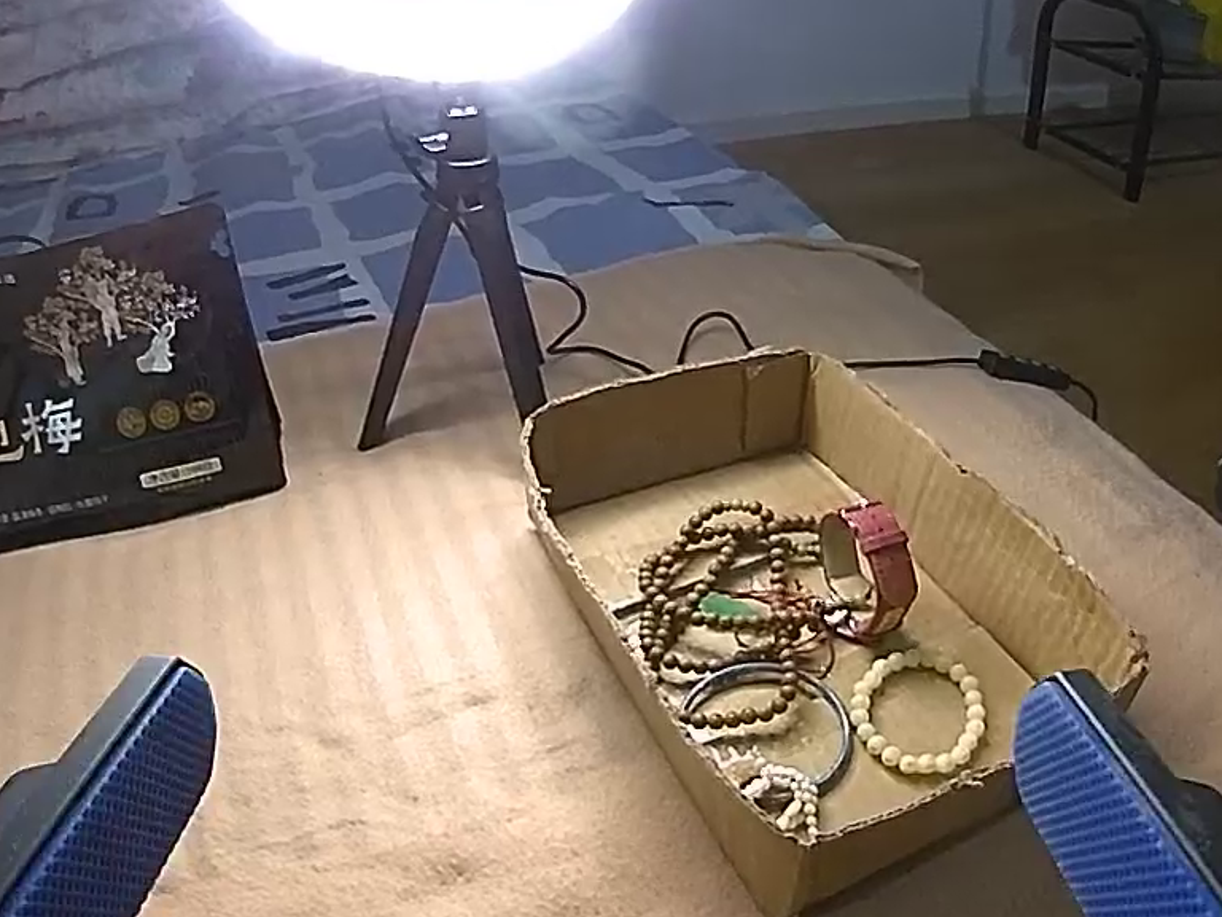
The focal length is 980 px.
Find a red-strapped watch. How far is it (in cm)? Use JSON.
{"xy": [871, 534], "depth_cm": 39.2}
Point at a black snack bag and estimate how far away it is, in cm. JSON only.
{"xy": [66, 390], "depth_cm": 47.1}
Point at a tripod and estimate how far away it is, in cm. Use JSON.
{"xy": [463, 196], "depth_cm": 49.2}
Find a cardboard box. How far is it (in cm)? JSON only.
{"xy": [622, 462], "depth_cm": 49.9}
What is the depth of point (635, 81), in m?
1.885
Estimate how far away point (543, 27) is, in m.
0.446
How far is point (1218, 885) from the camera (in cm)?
6.5
